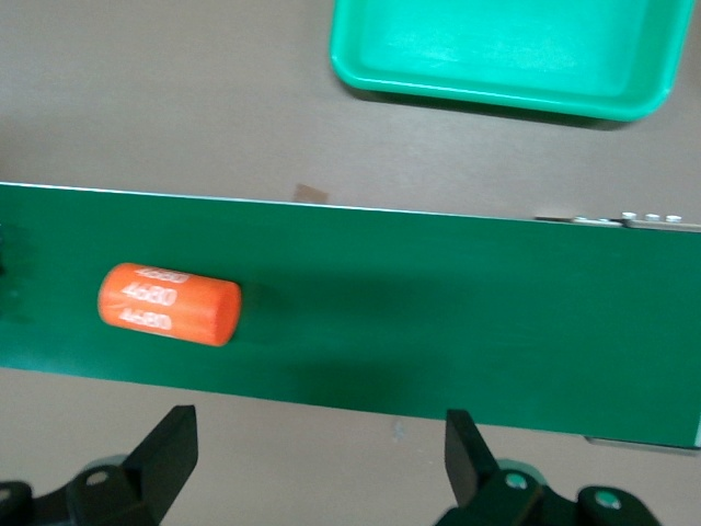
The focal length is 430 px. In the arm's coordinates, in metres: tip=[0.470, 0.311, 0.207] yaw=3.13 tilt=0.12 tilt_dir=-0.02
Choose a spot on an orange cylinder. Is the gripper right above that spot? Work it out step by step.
Orange cylinder: at (191, 307)
Going straight down, the gripper lands at: (360, 324)
Offset right in the picture: about -0.109 m
Offset up in the picture: about 0.019 m
Picture right, in the arm's axes = (cos(yaw), sin(yaw)) = (cos(3.13), sin(3.13)) = (-1.000, 0.012)
Picture up, in the arm's axes = (-sin(yaw), cos(yaw)) = (-0.012, -1.000)
Move = offset right * picture right + offset up * picture up = -0.109 * (-1.000, 0.012) + 0.019 * (-0.012, -1.000) = (0.109, -0.020) m
Target = tip + move = (0.470, 0.311) + (0.109, -0.020) = (0.579, 0.291) m
Length of the move = sqrt(0.109^2 + (-0.020)^2) = 0.111 m
Lined up (within 0.02 m)? 0.111 >= 0.02, so no
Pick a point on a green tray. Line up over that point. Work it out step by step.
Green tray: at (599, 59)
Going straight down, the gripper lands at: (360, 324)
Offset right in the picture: about 0.183 m
Offset up in the picture: about 0.197 m
Picture right, in the arm's axes = (cos(yaw), sin(yaw)) = (cos(3.13), sin(3.13)) = (-1.000, 0.012)
Picture up, in the arm's axes = (-sin(yaw), cos(yaw)) = (-0.012, -1.000)
Move = offset right * picture right + offset up * picture up = 0.183 * (-1.000, 0.012) + 0.197 * (-0.012, -1.000) = (-0.185, -0.195) m
Target = tip + move = (0.470, 0.311) + (-0.185, -0.195) = (0.285, 0.116) m
Length of the move = sqrt((-0.185)^2 + (-0.195)^2) = 0.269 m
Lined up to begin with (within 0.02 m)? 0.269 >= 0.02, so no
